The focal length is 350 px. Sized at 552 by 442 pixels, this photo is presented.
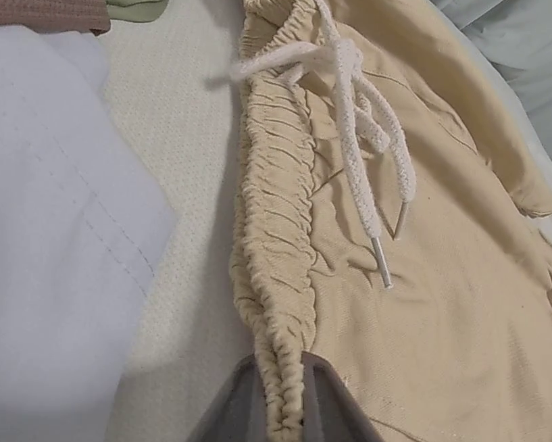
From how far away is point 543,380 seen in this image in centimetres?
17.9

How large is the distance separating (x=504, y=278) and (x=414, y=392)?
150mm

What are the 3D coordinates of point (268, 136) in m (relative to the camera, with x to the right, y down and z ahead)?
(-0.003, -0.030, 0.122)

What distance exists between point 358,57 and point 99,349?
0.436 ft

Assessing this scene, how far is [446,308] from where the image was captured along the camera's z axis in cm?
14.7

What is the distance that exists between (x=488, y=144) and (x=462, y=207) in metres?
0.07

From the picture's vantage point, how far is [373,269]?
0.404ft

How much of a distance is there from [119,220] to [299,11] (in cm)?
11.1

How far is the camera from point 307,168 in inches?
4.89

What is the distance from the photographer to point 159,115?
114 millimetres

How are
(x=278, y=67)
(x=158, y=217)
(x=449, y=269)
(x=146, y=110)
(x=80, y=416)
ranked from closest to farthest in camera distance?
(x=80, y=416)
(x=158, y=217)
(x=146, y=110)
(x=278, y=67)
(x=449, y=269)

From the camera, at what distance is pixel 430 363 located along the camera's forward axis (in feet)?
0.41

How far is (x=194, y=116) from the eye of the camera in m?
0.12

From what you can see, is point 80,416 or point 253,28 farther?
point 253,28

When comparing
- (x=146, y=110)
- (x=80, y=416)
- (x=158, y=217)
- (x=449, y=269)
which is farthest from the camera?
(x=449, y=269)

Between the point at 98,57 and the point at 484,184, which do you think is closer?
the point at 98,57

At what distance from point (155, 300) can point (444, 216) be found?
0.16 meters

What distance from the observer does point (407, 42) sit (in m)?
0.18

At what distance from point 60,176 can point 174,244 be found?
0.135 feet

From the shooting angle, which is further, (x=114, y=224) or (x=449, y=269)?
(x=449, y=269)

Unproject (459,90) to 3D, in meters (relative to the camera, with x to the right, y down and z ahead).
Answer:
(0.120, -0.083, 0.202)

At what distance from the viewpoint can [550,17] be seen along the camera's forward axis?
0.97 metres

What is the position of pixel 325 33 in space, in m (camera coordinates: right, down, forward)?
(0.021, -0.076, 0.129)
